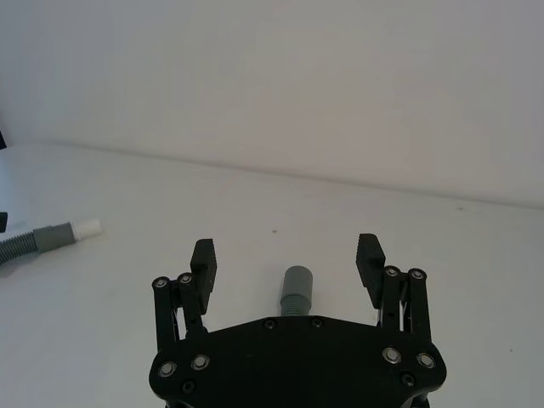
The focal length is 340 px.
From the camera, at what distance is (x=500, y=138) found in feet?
1.553

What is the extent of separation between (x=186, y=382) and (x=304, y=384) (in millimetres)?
36

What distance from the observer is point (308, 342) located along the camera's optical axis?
111mm

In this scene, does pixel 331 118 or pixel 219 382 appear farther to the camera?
pixel 331 118

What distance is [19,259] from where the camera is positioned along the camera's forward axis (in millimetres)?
387

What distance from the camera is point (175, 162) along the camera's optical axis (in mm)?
629

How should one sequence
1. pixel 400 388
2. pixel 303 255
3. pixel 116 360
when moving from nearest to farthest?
1. pixel 400 388
2. pixel 116 360
3. pixel 303 255

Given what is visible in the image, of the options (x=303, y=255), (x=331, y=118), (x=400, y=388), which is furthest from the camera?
(x=331, y=118)

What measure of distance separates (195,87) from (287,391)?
0.543 meters

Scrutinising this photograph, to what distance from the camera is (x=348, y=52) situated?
465 millimetres

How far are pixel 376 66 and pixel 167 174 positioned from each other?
1.249ft

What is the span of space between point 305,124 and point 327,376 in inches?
18.76

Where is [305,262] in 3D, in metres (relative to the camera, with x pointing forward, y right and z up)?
(0.387, 0.037, -0.068)

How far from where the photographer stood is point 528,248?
41.7 centimetres

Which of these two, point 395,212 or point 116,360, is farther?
point 395,212

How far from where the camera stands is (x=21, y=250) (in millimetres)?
386

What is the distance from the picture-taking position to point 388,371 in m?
0.101

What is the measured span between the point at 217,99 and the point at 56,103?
0.358 m

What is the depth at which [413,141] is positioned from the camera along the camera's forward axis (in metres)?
0.507

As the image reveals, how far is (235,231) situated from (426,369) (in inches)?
14.11

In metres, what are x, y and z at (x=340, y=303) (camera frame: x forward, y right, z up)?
(0.332, 0.066, -0.099)

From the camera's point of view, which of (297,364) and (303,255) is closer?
(297,364)

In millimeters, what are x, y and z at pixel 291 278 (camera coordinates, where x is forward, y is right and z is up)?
(312, 16, -70)
